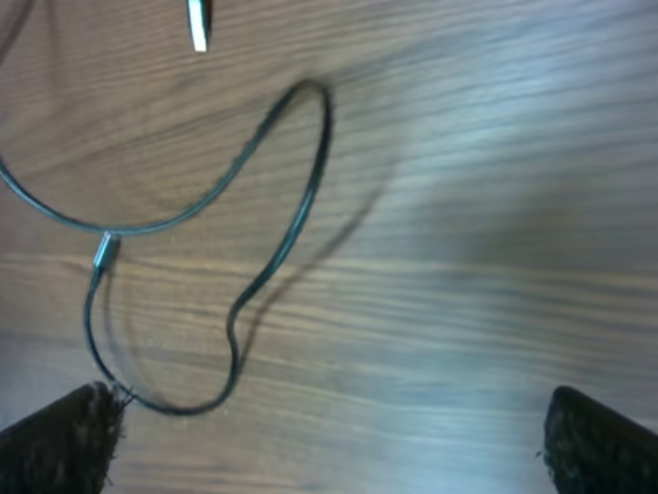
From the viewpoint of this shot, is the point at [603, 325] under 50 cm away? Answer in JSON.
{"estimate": true}

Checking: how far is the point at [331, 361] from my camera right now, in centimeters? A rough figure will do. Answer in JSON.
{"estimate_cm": 29}

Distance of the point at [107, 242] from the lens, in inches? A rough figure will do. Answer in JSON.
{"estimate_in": 14}

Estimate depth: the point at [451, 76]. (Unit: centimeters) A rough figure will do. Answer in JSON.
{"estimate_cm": 23}

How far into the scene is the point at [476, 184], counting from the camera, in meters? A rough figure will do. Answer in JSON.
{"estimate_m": 0.23}

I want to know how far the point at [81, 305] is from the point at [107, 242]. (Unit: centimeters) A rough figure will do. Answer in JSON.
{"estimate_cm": 7}

